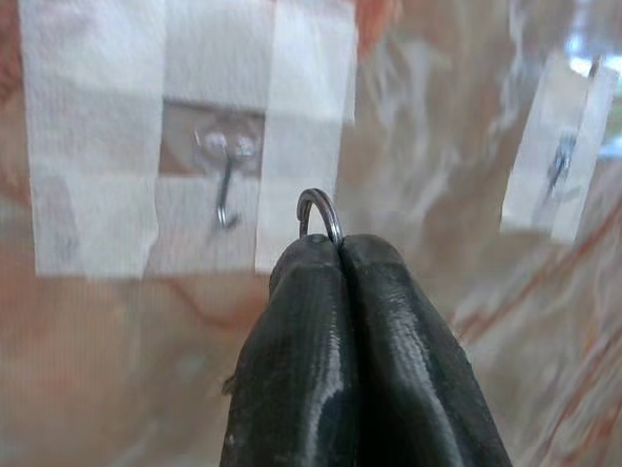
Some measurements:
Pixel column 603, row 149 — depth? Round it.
About 11 inches.
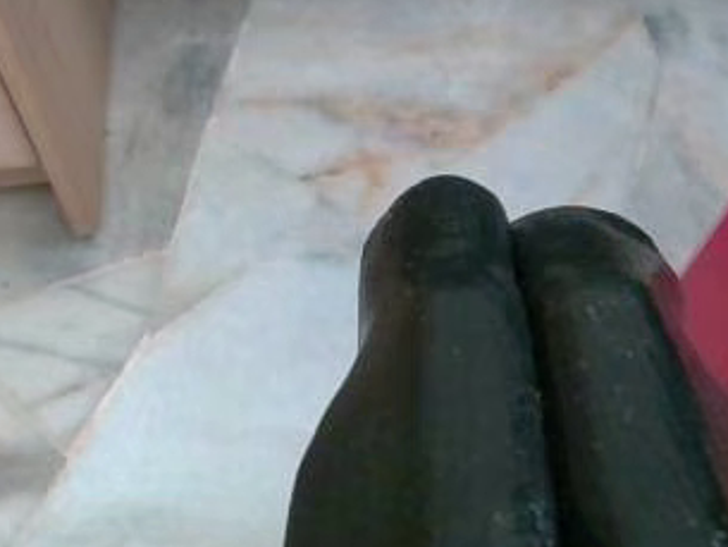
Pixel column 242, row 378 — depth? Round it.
About 28 inches.
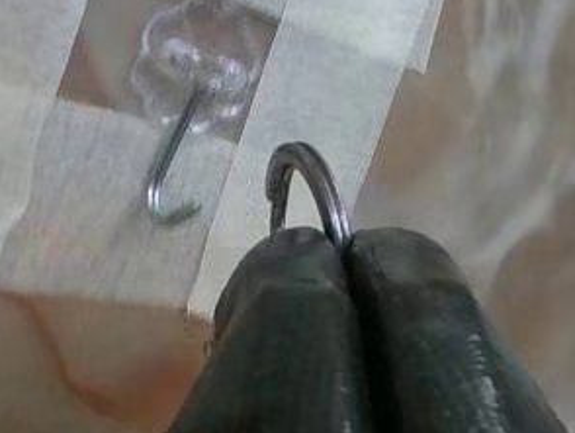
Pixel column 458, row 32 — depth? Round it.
About 7 inches.
